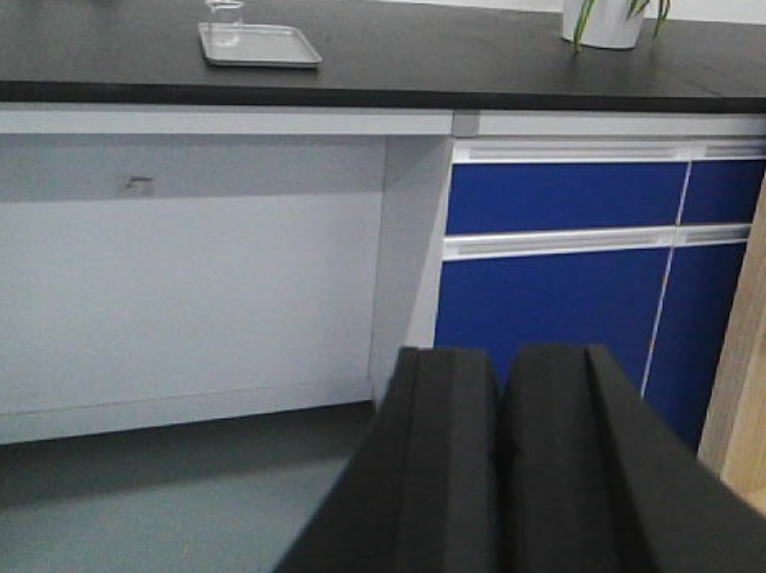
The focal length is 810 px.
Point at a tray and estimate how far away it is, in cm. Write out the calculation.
Location: (264, 43)
Opposite edges: (201, 43), (311, 47)
Size in the image = √((311 - 201)² + (47 - 43)²) = 110 px
Physical size ≈ 15.1 cm
Distance from the camera = focal length · physical size / size in the image = 810 · 15.1 / 110 = 111.2 cm
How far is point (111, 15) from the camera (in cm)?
124.0
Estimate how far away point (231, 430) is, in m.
1.565
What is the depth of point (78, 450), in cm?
145.5
